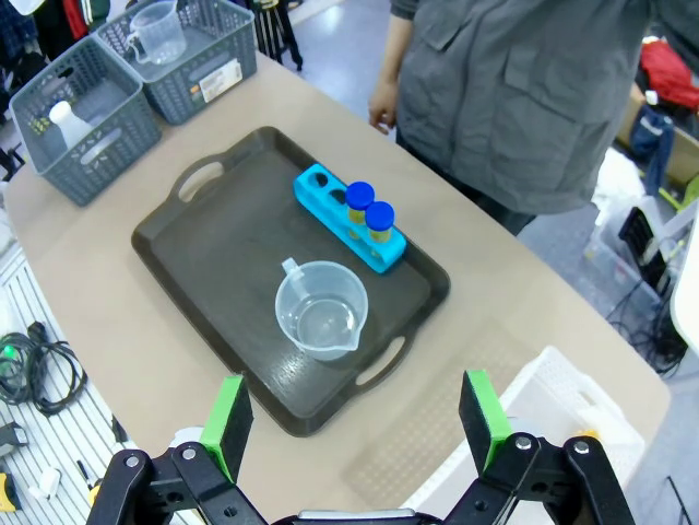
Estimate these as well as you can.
Range to the blue rack at (329,201)? (Unit: millimeters) Number only.
513
Quick one: the spot at pixel (611,306) or the dark tray at (220,275), which is farther out from the camera?
spot at pixel (611,306)
Find the distance between the spot at pixel (433,120) and the camera. (Unit: millimeters) Number only.
616
What's the camera depth reading for the spot at pixel (129,347)? (Unit: millimeters) Number only.
498
